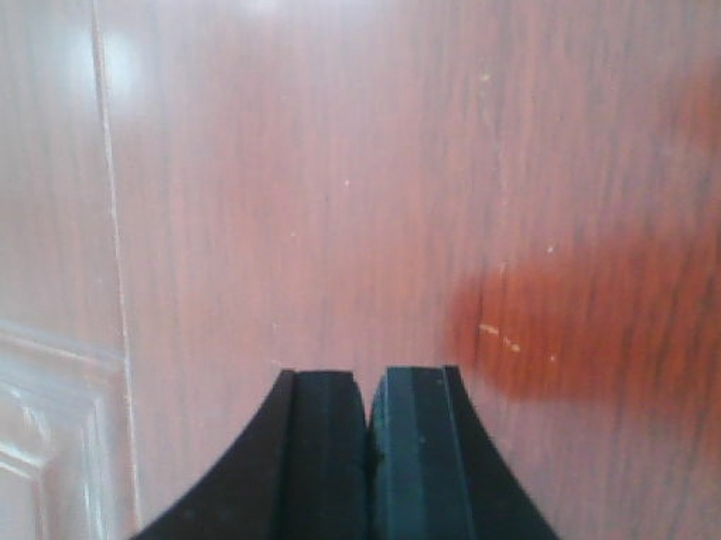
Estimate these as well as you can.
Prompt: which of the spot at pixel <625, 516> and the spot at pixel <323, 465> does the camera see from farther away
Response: The spot at pixel <625, 516>.

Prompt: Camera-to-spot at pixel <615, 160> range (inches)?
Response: 6.0 inches.

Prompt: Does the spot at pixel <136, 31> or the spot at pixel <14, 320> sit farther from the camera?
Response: The spot at pixel <14, 320>.

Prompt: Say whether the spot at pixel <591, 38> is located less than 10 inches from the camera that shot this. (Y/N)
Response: Y.

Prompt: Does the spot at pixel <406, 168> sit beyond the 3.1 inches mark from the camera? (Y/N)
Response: Y.

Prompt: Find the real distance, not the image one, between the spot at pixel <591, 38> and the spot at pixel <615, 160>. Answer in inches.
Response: 1.0 inches.

